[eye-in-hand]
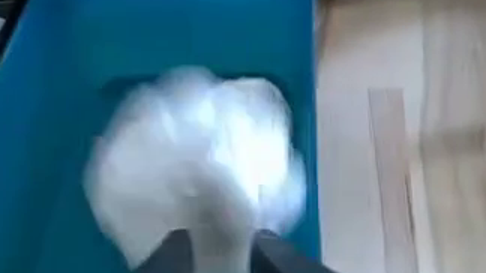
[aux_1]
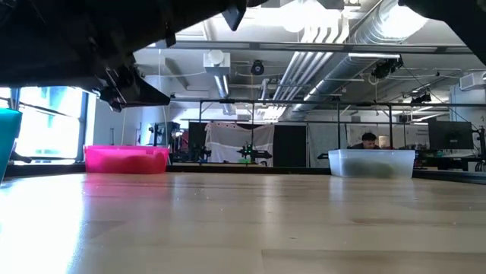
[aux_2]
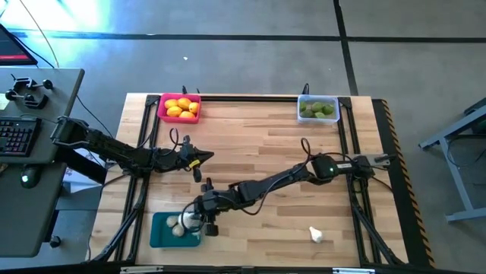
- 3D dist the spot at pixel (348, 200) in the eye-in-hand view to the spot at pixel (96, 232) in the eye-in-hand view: 4.4 inches
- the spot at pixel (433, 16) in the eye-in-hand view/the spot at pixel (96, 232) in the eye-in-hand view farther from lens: the spot at pixel (433, 16) in the eye-in-hand view
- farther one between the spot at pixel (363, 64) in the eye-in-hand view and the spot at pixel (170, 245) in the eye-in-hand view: the spot at pixel (363, 64) in the eye-in-hand view
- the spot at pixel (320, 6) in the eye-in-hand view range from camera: 11.7 inches
